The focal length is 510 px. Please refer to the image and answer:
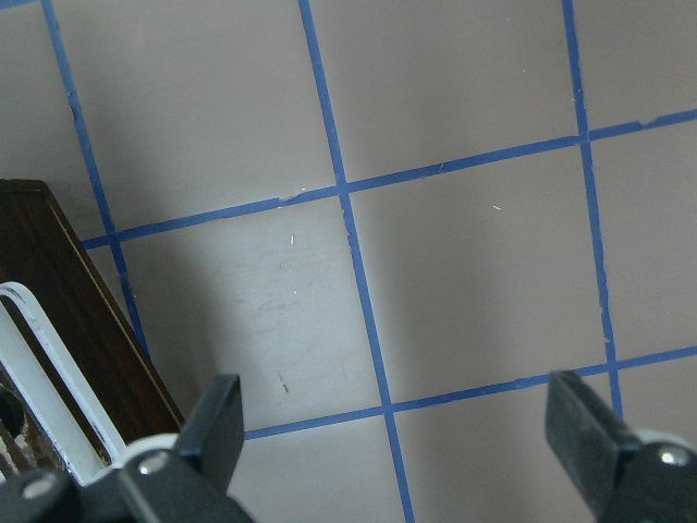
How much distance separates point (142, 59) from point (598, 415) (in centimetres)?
50.3

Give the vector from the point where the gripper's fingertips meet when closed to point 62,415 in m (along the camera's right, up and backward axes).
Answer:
(-0.226, -0.075, -0.211)

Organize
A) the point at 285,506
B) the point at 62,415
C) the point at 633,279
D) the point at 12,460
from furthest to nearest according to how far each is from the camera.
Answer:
1. the point at 285,506
2. the point at 633,279
3. the point at 62,415
4. the point at 12,460

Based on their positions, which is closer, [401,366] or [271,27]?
[271,27]

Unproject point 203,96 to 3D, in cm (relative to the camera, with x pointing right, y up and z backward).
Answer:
(-14.8, 15.7, -48.9)

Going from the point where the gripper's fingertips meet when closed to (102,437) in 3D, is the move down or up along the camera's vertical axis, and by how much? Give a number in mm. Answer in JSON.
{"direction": "down", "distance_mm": 91}

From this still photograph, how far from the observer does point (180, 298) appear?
523mm

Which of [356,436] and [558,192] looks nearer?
[558,192]

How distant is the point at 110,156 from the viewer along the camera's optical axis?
0.500 meters

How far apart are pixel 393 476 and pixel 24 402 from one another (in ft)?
1.197

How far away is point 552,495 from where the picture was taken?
0.557m

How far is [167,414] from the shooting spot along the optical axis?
514 mm

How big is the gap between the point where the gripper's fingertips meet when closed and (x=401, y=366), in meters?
0.383

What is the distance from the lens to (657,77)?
48.0cm

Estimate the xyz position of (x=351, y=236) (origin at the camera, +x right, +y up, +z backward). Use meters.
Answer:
(-0.006, 0.023, -0.511)

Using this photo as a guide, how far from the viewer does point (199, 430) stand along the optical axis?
0.369 feet

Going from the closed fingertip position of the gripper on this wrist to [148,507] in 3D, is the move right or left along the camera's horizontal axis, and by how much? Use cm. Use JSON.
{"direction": "left", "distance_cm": 4.7}

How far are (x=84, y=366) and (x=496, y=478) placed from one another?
42.9 centimetres

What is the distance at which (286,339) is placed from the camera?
0.530m

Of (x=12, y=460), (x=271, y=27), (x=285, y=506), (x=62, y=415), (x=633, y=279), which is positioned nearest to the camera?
(x=12, y=460)

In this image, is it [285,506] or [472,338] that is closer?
[472,338]

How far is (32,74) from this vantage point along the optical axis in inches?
19.19

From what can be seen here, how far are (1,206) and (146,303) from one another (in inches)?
6.10

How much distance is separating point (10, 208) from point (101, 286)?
11.0cm

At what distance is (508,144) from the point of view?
493 mm

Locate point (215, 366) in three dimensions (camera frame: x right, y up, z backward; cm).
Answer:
(-14.9, -11.2, -53.6)

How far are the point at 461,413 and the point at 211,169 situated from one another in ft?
1.180
